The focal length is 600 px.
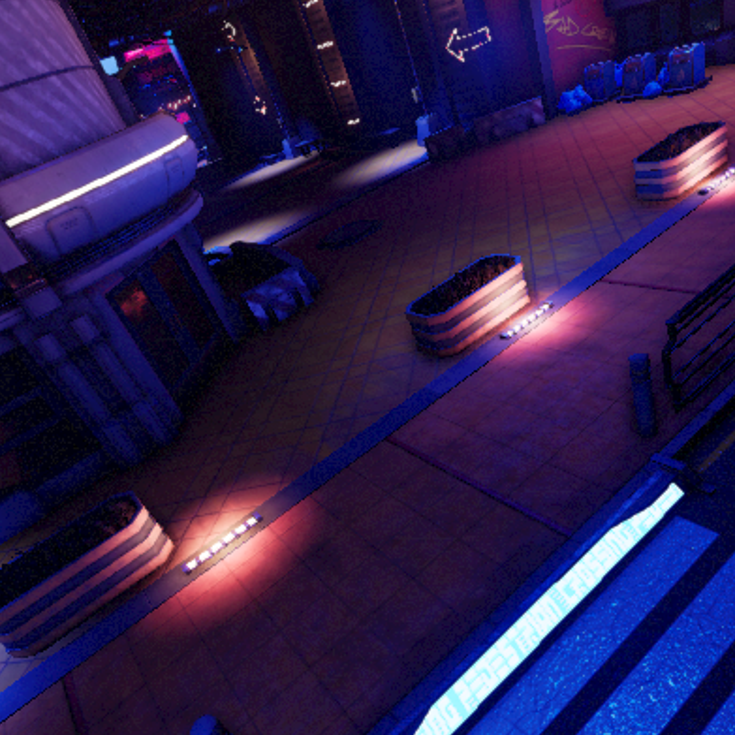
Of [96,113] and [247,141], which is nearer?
[96,113]

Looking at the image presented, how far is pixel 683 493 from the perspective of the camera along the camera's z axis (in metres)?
6.10

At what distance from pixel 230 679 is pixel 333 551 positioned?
181 cm

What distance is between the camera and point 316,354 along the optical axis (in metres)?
12.4

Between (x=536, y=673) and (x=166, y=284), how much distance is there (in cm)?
1046

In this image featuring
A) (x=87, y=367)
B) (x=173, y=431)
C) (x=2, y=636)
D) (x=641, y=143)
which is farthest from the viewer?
(x=641, y=143)

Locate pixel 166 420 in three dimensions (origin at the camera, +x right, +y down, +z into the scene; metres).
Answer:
(-3.62, 1.04, 11.30)

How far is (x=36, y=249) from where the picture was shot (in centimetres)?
917

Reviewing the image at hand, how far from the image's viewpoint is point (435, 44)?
24.8 metres

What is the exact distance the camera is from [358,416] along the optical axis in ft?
31.8

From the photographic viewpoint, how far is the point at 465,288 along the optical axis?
1026 centimetres

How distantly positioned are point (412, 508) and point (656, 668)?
335 cm

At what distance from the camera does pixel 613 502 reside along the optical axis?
20.3 feet

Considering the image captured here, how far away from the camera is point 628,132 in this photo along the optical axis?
58.8ft

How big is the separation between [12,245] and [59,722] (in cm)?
614

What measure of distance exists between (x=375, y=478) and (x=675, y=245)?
7.15 meters

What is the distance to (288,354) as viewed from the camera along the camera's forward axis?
42.3 feet

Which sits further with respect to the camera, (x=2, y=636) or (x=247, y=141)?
(x=247, y=141)

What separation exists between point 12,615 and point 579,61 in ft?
80.6

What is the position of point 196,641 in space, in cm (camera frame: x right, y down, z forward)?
(-194, 316, 672)

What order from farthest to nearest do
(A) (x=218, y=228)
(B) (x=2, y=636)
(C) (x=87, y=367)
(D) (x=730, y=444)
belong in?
(A) (x=218, y=228)
(C) (x=87, y=367)
(B) (x=2, y=636)
(D) (x=730, y=444)

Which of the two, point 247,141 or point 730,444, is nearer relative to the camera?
point 730,444

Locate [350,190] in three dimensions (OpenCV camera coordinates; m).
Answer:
(-0.52, -6.64, 24.47)
